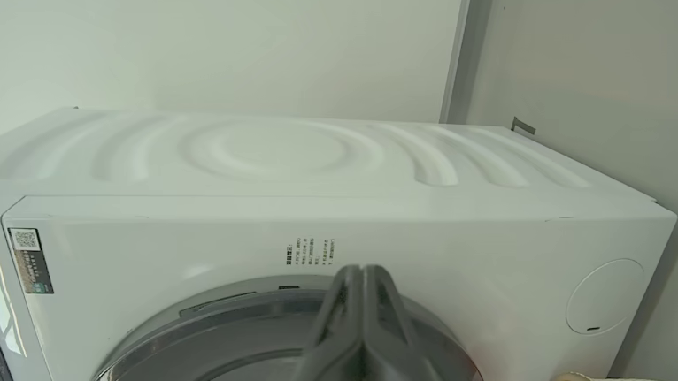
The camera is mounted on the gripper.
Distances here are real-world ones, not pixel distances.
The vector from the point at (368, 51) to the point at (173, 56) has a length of 34.4 centimetres.
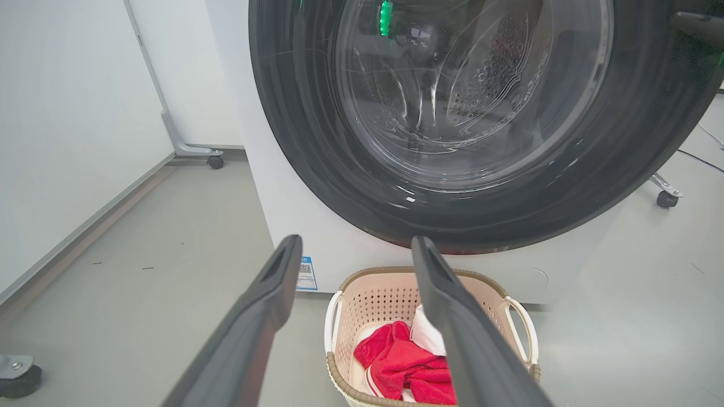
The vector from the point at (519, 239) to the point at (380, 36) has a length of 32.4 centimetres.
